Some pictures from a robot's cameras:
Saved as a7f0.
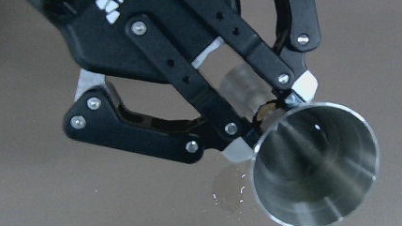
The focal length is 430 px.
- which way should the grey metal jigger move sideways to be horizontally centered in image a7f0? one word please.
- left
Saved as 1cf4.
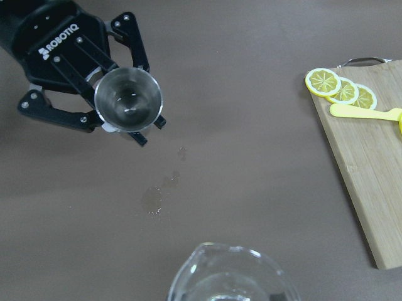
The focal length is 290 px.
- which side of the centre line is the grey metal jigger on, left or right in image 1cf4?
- left
